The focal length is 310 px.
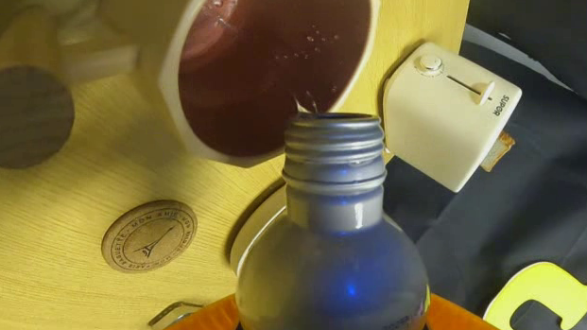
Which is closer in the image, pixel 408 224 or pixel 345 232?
pixel 345 232

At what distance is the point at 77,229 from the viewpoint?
0.196 meters

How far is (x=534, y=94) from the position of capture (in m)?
0.722

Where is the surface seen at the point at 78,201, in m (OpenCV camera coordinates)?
(-0.161, 0.030, 0.188)

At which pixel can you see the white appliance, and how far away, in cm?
[447, 114], 36.4 cm

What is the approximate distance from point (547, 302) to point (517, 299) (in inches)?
3.89

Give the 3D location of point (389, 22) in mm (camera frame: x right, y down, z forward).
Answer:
(112, -202, 329)

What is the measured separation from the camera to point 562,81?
67.9cm

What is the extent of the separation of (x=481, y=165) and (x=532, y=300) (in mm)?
470

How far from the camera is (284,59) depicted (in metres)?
0.154

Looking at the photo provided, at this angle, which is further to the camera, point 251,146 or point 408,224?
point 408,224

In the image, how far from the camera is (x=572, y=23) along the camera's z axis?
18.63 inches

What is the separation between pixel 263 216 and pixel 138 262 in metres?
0.159

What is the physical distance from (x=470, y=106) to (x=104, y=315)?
54.0 cm

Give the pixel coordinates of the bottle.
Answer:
(334, 280)

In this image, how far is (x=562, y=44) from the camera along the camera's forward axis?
22.01 inches

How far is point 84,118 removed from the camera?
0.530 ft

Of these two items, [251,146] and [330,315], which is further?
[251,146]

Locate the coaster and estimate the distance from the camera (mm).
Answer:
(148, 235), 259 mm

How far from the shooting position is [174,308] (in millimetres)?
357
